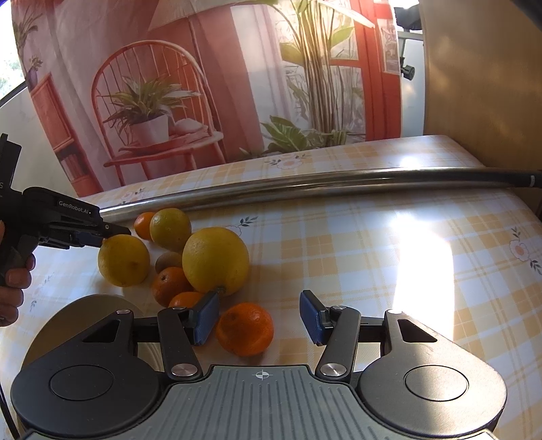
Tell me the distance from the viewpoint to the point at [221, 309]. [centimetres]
20.5 cm from the camera.

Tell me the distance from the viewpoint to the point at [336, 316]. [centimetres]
9.5 cm from the camera.

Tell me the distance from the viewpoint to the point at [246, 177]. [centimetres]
36.4 cm from the camera.

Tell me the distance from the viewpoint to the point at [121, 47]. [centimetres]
47.9 cm from the camera.

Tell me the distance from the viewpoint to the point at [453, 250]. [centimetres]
18.9 cm from the camera.

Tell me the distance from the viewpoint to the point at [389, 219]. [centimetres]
23.8 cm from the camera.

